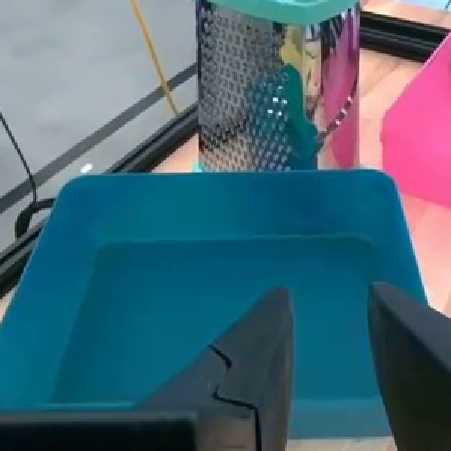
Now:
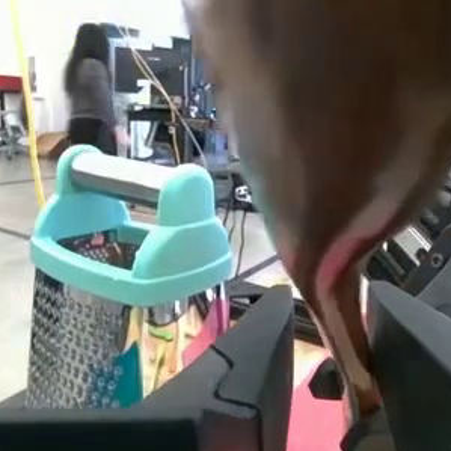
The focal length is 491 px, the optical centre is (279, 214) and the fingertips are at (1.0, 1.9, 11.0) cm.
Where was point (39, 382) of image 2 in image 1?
[209, 99]
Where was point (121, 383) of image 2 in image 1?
[280, 93]
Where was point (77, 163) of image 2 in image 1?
out of view
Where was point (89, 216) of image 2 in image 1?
out of view
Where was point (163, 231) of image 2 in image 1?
out of view
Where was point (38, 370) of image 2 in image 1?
[204, 89]
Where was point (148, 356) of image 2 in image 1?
[302, 70]
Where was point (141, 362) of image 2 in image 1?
[301, 78]
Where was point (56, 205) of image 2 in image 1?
out of view
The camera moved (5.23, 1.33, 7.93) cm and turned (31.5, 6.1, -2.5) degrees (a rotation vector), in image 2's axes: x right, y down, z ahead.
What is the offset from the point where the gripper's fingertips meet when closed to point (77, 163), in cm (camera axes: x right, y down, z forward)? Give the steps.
Same point in image 1: out of view, so can't triangulate
Depth by eye ≈ 30.6 cm
Right of the camera = (x - centre x) × depth / focal length = (77 - 279) × 30.6 / 491 = -12.6 cm
Down from the camera = (y - centre y) × depth / focal length = (163 - 214) × 30.6 / 491 = -3.2 cm
From the fingertips = (right, down, depth) - fingertips = (-12.6, -3.2, 30.6) - (1.0, 1.9, 11.0) = (-13.6, -5.1, 19.6) cm
Between the fingers? no
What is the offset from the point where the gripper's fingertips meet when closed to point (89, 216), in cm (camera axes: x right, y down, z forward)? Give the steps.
Same point in image 1: out of view, so can't triangulate
Depth by eye ≈ 32.0 cm
Right of the camera = (x - centre x) × depth / focal length = (89 - 279) × 32.0 / 491 = -12.4 cm
Down from the camera = (y - centre y) × depth / focal length = (216 - 214) × 32.0 / 491 = 0.1 cm
From the fingertips = (right, down, depth) - fingertips = (-12.4, 0.1, 32.0) - (1.0, 1.9, 11.0) = (-13.4, -1.8, 21.0) cm
Between the fingers? no
